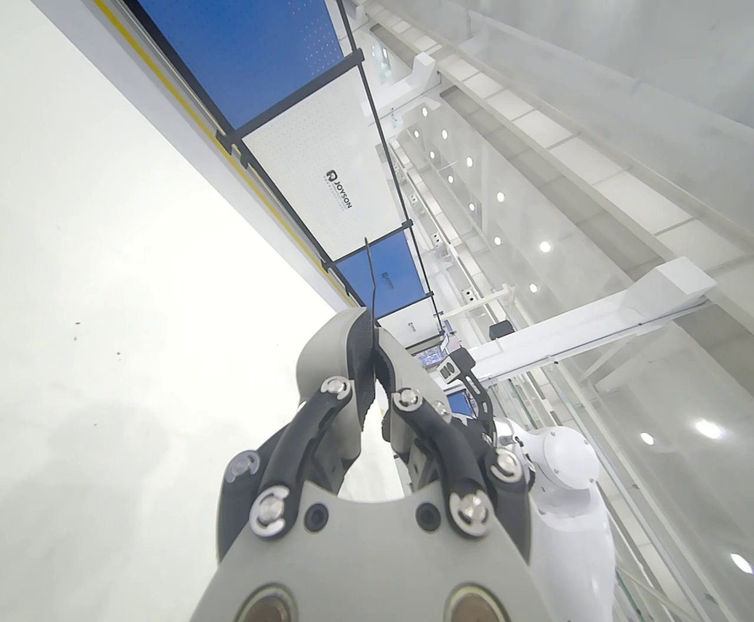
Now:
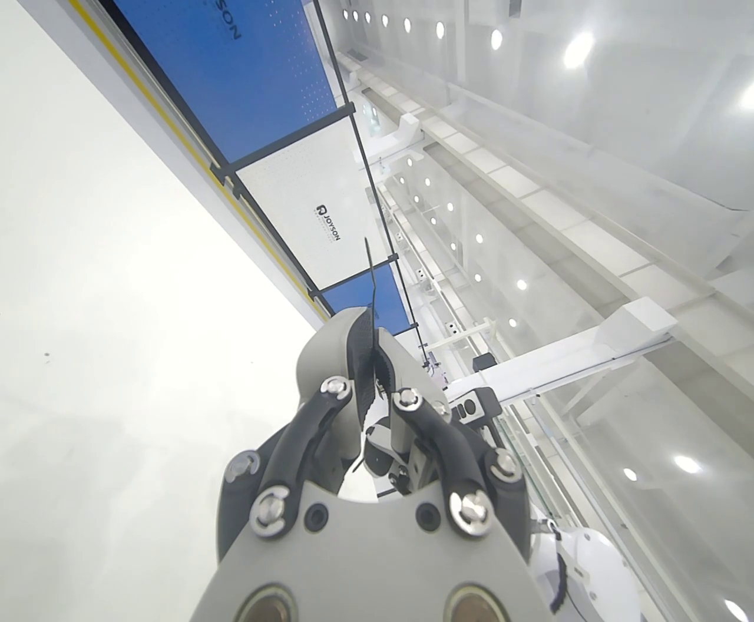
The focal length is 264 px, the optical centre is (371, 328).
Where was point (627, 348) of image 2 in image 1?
[656, 313]
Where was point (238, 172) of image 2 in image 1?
[244, 138]
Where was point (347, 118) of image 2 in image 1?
[355, 67]
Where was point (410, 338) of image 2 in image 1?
[425, 308]
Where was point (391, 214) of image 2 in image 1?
[404, 173]
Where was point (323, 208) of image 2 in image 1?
[333, 174]
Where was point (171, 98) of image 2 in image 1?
[169, 62]
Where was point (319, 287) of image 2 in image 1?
[333, 258]
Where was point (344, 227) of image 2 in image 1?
[355, 192]
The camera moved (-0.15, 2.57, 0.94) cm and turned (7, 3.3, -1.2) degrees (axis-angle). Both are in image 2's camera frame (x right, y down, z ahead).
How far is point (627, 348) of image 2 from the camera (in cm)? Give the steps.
Match in image 1: (656, 313)
Lens distortion: small
With the camera's turn undone = (656, 313) rotated by (-7, -3.3, 1.2) degrees = (625, 351)
Disparity in y = 351 - 348 = 3 px, too small to triangulate
Estimated depth ≈ 309.4 cm
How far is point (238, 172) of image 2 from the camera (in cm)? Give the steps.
Match in image 1: (244, 138)
Lens distortion: small
With the camera's turn undone = (244, 138) rotated by (-7, -3.3, 1.2) degrees = (239, 176)
Disparity in y = 176 - 172 = 4 px, too small to triangulate
Estimated depth ≈ 195.6 cm
